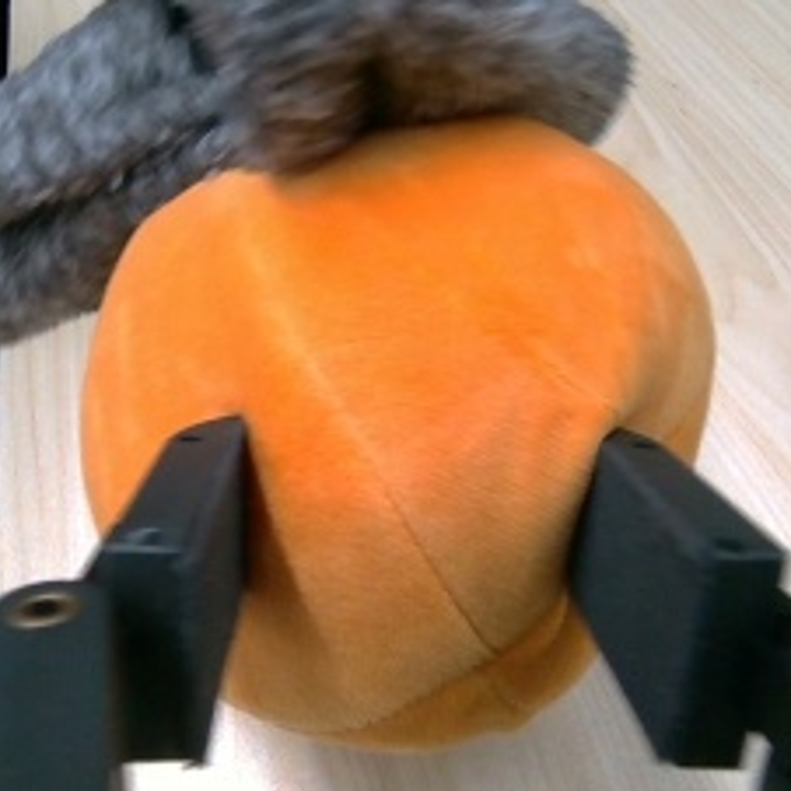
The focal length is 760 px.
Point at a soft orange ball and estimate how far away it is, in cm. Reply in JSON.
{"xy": [397, 404], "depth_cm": 10.1}
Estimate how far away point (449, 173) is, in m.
0.115
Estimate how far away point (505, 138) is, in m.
0.118
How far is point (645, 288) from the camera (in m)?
0.094
